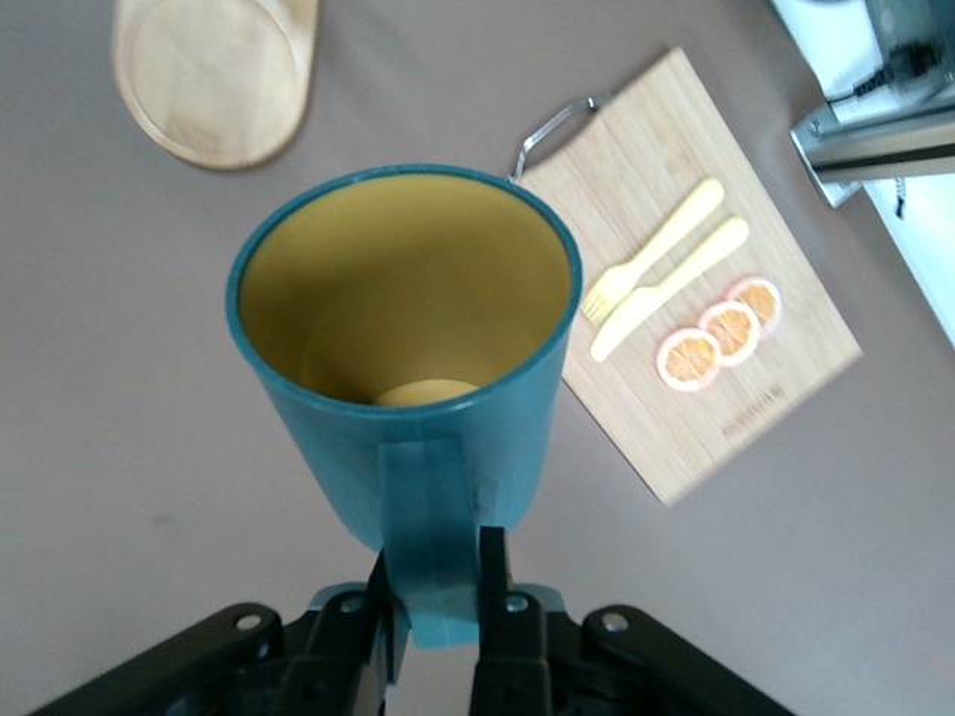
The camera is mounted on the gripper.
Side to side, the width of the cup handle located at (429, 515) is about 0.019m.
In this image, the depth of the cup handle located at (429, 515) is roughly 0.114m.
